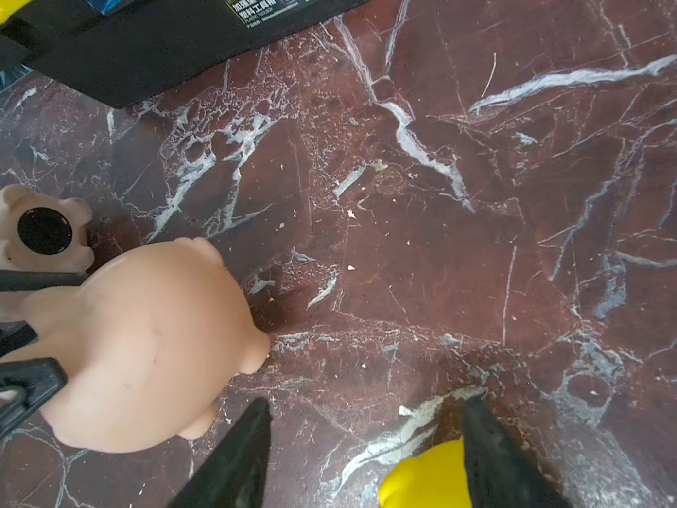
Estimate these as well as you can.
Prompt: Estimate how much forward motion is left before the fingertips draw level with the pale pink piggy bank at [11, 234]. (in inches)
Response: The pale pink piggy bank at [11, 234]: 7.8 in.

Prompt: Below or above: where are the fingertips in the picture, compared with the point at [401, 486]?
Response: In the picture, the fingertips are above the point at [401, 486].

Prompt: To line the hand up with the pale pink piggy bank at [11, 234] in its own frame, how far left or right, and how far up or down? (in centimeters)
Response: Shift 32.1 cm to the left and 4.9 cm down.

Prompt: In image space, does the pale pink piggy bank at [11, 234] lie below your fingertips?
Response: No.

